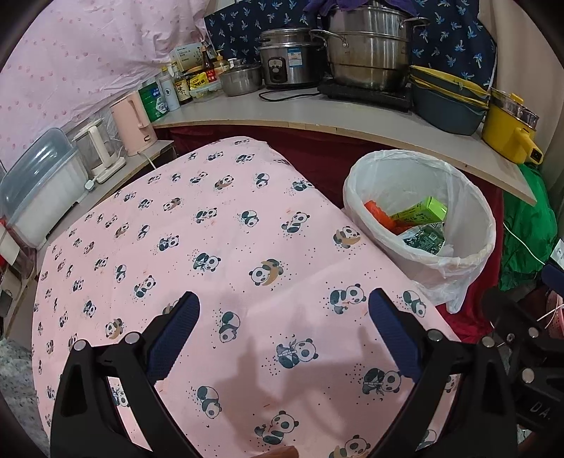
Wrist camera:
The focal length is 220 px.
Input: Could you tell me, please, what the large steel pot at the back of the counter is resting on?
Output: The large steel pot is resting on a flat black appliance that looks like a cooktop.
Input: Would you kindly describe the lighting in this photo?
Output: Bright and fairly even
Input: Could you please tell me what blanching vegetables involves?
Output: Boiling briefly, then cooling in ice water
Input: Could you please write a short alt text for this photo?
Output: A kitchen table with a patterned cloth stands in front of a counter holding pots and other kitchenware.
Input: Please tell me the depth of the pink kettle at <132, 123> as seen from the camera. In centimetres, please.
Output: Approximately 60.5 cm.
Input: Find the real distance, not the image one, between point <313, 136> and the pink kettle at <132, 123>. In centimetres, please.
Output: Looks like 67.8 cm.
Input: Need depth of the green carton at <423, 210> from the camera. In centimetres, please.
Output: 28.9 cm, roughly.
